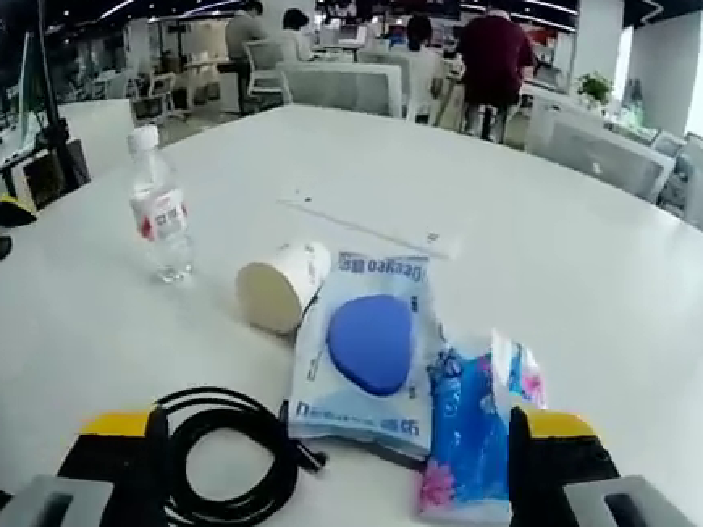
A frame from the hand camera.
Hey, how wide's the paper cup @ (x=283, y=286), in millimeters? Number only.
65

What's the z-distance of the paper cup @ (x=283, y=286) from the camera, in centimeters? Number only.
29

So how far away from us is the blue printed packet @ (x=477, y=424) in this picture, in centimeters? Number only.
21

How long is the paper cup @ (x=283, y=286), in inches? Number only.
4

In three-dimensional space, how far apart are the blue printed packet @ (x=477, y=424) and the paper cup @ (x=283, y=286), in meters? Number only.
0.19

